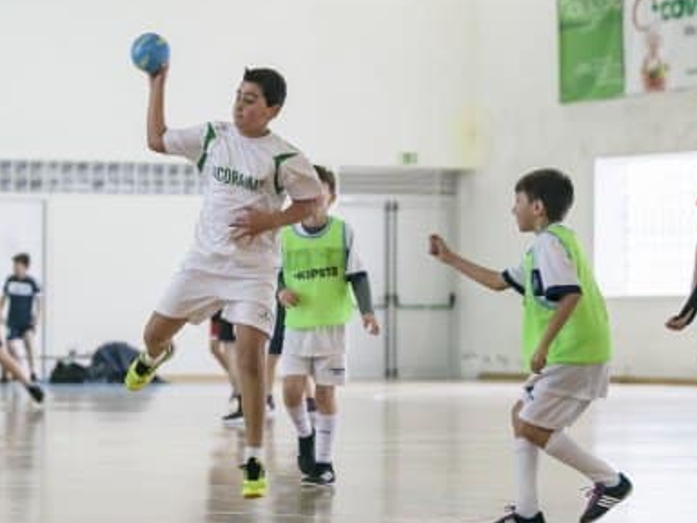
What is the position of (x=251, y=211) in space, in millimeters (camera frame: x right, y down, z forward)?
(-490, -252, 9081)

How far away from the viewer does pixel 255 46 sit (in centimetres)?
3014

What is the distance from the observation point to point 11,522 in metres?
8.02

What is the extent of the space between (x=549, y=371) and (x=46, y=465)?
4660 millimetres

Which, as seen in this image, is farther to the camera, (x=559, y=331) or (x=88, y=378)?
(x=88, y=378)

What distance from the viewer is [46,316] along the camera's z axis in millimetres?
29249

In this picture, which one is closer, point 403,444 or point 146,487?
point 146,487

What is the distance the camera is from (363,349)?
3182 centimetres

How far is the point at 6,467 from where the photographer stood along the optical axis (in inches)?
440

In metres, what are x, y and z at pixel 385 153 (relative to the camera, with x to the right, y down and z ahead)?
(0.64, -1.87, 30.99)

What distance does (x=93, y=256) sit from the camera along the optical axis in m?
29.6

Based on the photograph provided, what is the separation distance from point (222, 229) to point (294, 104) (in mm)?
21319

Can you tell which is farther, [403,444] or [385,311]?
[385,311]

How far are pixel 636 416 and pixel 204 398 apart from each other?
22.1 ft

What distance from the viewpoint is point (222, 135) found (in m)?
9.22

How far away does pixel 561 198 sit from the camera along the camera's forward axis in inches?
310

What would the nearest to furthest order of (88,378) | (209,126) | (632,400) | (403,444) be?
(209,126) < (403,444) < (632,400) < (88,378)

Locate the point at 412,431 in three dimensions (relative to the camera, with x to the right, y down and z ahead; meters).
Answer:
(0.56, 1.47, 15.55)

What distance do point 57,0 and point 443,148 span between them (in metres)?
7.12

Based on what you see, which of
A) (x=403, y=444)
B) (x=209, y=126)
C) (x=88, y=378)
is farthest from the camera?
(x=88, y=378)

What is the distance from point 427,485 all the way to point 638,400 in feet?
39.6

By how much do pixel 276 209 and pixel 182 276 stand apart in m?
0.60

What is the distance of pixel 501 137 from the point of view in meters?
30.9
